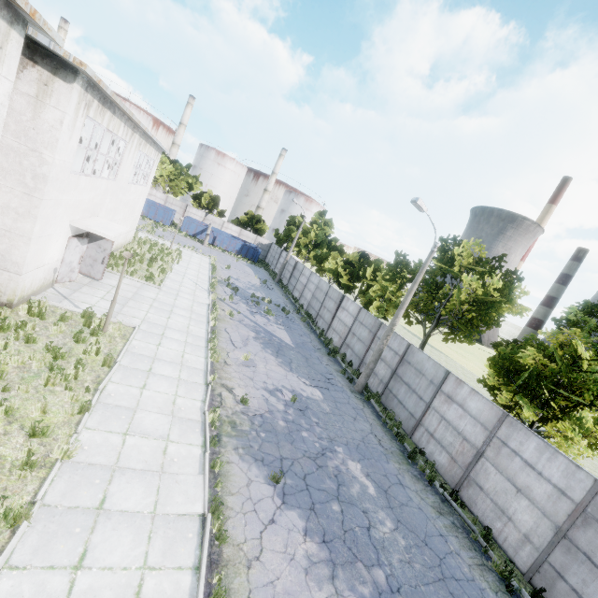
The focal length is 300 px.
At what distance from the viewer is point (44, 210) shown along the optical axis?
390 inches

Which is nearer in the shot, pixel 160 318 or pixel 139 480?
pixel 139 480

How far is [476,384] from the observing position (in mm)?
33438

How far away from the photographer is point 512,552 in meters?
9.45

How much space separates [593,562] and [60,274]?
67.4 ft

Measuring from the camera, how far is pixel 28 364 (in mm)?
8305

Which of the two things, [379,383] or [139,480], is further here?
[379,383]

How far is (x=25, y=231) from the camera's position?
966 centimetres

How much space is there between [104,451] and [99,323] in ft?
19.7

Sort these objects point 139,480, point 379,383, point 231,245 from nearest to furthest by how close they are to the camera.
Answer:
point 139,480, point 379,383, point 231,245

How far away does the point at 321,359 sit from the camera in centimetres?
1909

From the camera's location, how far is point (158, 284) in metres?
18.6

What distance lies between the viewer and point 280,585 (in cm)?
591

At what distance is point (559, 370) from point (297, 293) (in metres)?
24.9

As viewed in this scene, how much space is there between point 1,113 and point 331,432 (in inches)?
522

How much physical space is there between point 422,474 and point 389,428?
2510 millimetres

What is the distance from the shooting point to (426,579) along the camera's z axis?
7465 mm

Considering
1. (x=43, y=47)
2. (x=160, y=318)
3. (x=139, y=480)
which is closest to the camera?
(x=139, y=480)

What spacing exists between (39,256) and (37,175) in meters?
2.99

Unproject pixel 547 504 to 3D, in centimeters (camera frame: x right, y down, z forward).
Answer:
(756, 625, 911)

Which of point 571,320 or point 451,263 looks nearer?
point 571,320

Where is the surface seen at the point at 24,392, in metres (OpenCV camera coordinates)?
(-6.79, 2.33, 7.41)

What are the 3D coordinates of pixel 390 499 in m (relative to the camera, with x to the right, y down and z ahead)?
(2.93, 6.46, 9.63)
